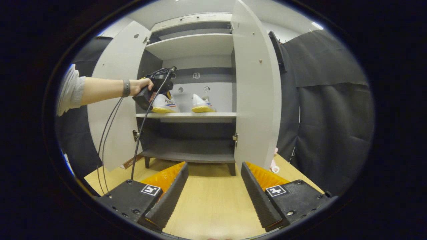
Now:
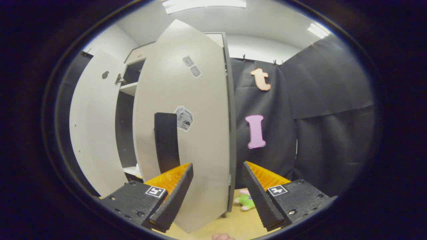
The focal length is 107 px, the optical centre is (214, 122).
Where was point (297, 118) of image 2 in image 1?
[299, 87]
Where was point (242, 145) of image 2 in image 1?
hidden
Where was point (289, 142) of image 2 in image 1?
[293, 108]
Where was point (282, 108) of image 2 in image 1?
[285, 76]
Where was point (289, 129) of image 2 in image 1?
[292, 95]
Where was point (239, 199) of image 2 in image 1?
hidden
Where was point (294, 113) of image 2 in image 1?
[296, 83]
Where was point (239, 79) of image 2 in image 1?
hidden
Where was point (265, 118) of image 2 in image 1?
hidden
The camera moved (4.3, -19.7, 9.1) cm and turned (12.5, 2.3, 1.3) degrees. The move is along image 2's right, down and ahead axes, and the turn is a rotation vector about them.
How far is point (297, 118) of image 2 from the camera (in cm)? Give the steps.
In image 1: (299, 87)
Lens distortion: too large to triangulate
Depth ≈ 75.1 cm
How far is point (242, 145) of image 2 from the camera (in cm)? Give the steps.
In image 1: hidden, so can't triangulate
Depth ≈ 81.2 cm
